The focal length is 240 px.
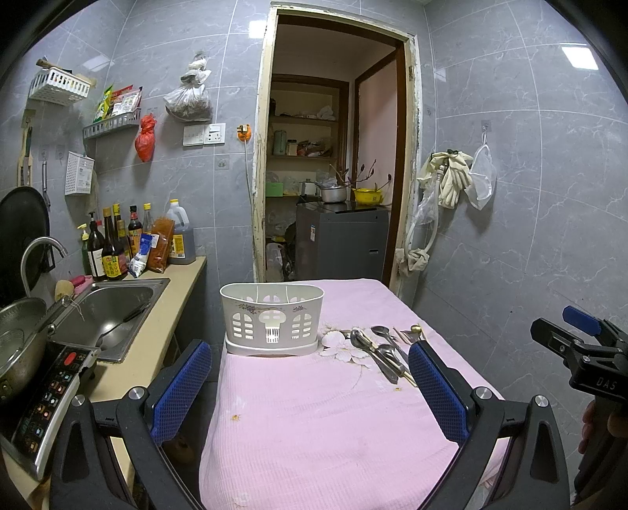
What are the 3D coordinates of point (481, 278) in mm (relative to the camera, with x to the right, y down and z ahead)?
(699, 19, 810)

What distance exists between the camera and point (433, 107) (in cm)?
88.9

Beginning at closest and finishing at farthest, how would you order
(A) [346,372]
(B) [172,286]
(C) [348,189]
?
(A) [346,372] → (B) [172,286] → (C) [348,189]

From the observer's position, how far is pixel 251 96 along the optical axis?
2.467ft

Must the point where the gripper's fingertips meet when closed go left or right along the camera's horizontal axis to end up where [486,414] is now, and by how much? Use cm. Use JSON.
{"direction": "right", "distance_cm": 5.6}

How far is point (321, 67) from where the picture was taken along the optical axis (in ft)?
5.496

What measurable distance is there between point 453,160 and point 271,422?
3.551 ft

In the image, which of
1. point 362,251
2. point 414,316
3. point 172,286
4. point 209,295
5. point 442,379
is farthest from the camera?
point 362,251

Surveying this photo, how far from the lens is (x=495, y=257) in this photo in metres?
0.730

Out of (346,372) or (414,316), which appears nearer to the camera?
(346,372)

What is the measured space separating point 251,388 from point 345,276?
4.161 feet

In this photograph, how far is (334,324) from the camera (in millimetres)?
565

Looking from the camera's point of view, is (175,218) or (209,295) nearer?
(175,218)

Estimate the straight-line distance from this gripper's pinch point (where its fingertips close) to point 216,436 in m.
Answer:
0.277

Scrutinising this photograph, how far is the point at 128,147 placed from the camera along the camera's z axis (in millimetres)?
688

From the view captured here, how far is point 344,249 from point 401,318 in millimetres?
938

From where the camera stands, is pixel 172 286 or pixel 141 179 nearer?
pixel 172 286

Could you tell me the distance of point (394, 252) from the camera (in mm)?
1223

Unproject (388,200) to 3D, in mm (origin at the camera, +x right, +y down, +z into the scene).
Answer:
(537, -501, 1547)

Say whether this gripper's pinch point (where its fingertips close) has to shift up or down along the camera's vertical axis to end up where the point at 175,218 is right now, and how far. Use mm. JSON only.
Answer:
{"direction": "up", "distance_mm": 243}

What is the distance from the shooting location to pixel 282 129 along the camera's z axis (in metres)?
1.998

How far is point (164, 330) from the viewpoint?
0.475 metres

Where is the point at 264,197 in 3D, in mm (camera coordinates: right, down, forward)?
(-192, -318, 965)

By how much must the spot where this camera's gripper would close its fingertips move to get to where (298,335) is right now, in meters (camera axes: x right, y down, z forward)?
(-0.022, 0.082, 0.316)

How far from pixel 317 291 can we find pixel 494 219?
0.778 m

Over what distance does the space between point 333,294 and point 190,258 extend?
0.572 m

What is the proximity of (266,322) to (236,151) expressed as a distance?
0.733 meters
